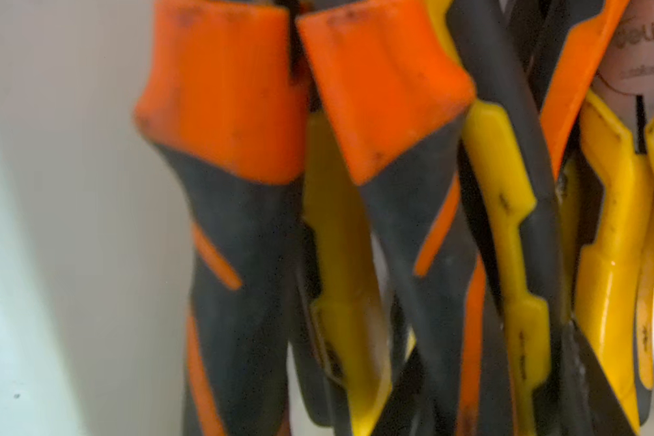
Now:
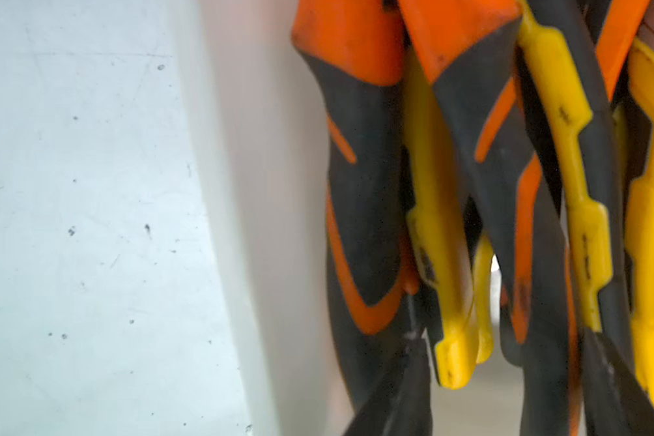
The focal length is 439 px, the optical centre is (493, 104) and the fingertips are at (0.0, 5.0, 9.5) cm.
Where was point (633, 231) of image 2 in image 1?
[582, 304]
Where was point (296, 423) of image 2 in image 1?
out of view
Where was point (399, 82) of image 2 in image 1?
[302, 165]
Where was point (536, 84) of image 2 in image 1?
[473, 165]
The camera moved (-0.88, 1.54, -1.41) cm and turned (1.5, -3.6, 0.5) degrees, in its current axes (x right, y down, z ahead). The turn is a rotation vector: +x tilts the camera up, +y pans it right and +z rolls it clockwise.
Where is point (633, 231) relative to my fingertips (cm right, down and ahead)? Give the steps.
Same point in image 1: (582, 304)
Lens distortion: small
With the camera's turn undone = (582, 304) rotated by (-1.5, 3.6, -0.5) degrees = (614, 320)
Parallax in y = 320 - 231 = 89 px
Pixels from centre = 320 - 104 = 216 px
Depth = (focal length * move down - pixels from centre * move ahead) / parallax = (439 * 1.54 - 216 * (-1.41)) / 89 = (676.06 - (-304.56)) / 89 = 980.62 / 89 = 11.0 cm
Right of the camera ~ 3.5 cm
Down from the camera ~ 3.0 cm
From the fingertips = (right, down, depth) - fingertips = (3.5, 3.0, 11.0) - (0.0, 5.0, 9.5) = (3.5, -2.0, 1.5) cm
Would closing now pinch that exact spot? no
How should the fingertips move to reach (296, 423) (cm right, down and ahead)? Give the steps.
Same point in image 1: out of view, so can't triangulate
Estimated depth ~ 8.5 cm
Right of the camera ~ -3.8 cm
Down from the camera ~ 5.8 cm
From the fingertips = (right, down, depth) - fingertips = (-3.8, 5.8, 8.5) - (0.0, 5.0, 9.5) = (-3.8, 0.8, -1.0) cm
Would closing now pinch that exact spot? maybe
